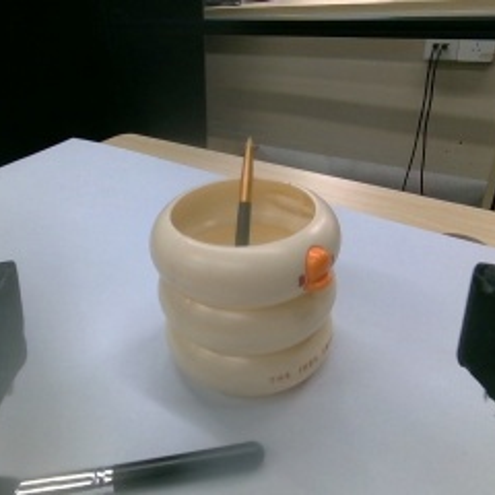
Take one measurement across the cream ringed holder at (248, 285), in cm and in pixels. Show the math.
Actual size ~ 9.5 cm
Edges: (159, 288), (335, 288)
Size in the image = 335 - 159 = 176 px
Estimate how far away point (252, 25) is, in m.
1.17
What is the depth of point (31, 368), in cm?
29.5
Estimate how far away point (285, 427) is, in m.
0.24
